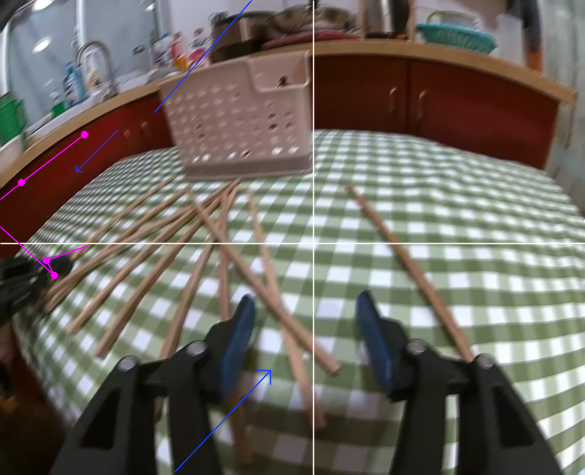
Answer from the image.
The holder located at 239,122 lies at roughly 25.1cm from the camera.
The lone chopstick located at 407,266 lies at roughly 15.9cm from the camera.
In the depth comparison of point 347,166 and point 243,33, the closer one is point 347,166.
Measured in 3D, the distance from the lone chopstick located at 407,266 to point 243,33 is 109.3cm.
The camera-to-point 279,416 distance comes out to 9.8cm.
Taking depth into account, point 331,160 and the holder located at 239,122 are 13.0cm apart.
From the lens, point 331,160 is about 31.1cm away.
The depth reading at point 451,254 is 16.1cm.
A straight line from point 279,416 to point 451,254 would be 16.3cm long.
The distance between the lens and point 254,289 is 16.3cm.
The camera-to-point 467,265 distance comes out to 14.9cm.
